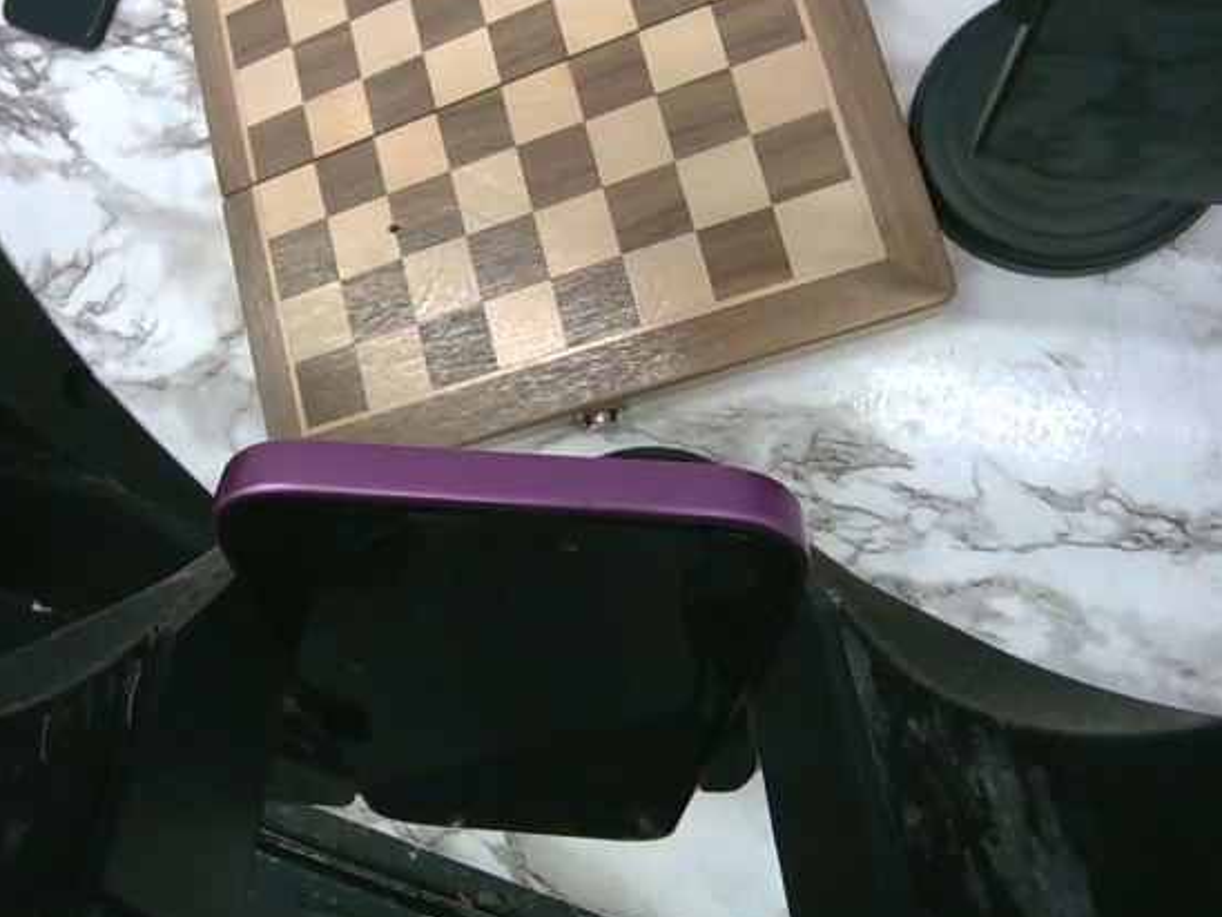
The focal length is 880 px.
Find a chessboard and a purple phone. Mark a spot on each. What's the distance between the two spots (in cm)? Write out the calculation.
Chessboard: pixel (563, 152), depth ≈ 36.2 cm
Purple phone: pixel (522, 636), depth ≈ 11.8 cm
Offset in the image plane ≈ 13.8 cm
Depth offset = 36.2 − 11.8 = 24.4 cm
Distance = √(offset in the image plane² + depth offset²) = √(13.8² + 24.4²) = 28.0 cm
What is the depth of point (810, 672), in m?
0.100
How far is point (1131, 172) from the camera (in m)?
0.208
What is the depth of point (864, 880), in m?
0.083
